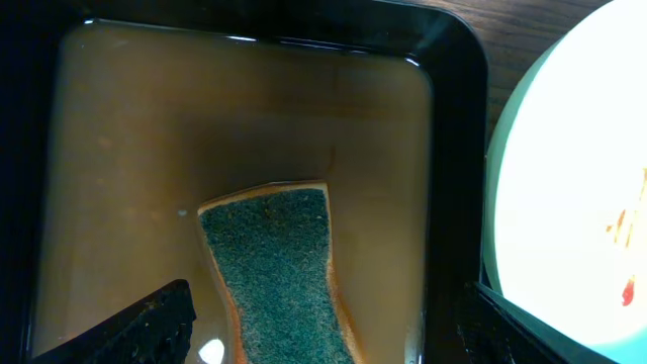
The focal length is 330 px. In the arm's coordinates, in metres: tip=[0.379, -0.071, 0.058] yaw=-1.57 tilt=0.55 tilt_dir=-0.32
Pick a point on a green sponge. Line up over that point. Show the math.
Green sponge: pixel (278, 268)
Going straight down, the gripper lands at: (306, 273)
Error right in the image ≈ -0.011 m
Error up in the image ≈ 0.002 m
Image right, in the arm's axes = (cos(yaw), sin(yaw)) = (cos(-1.57), sin(-1.57)) = (0.001, -1.000)
Image up, in the arm's axes = (-sin(yaw), cos(yaw)) = (1.000, 0.001)
Move = error right × image right + error up × image up = -0.011 × (0.001, -1.000) + 0.002 × (1.000, 0.001) = (0.002, 0.011) m
New position = tip + move = (0.379, -0.071) + (0.002, 0.011) = (0.381, -0.060) m
Distance to move = √(0.002² + 0.011²) = 0.011 m
Lined up already (within 0.02 m)? 0.011 < 0.02, so yes
